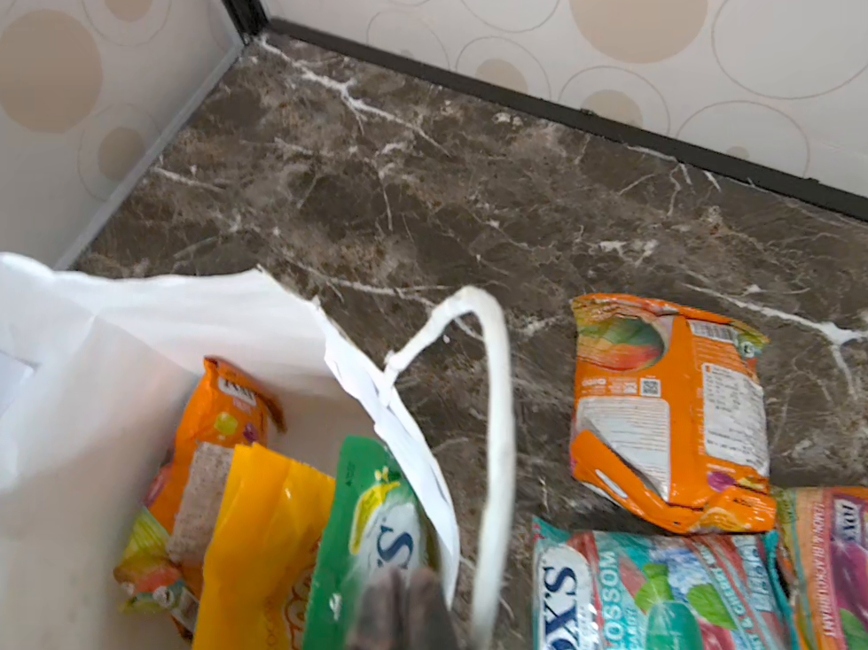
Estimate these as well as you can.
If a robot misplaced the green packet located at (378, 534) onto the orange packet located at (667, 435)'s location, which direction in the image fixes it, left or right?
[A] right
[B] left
B
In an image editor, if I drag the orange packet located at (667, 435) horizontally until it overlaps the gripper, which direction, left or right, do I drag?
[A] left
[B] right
A
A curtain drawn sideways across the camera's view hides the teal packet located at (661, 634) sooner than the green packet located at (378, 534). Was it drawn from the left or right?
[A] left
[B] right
B
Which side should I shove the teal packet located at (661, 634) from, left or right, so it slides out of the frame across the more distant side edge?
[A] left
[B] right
B
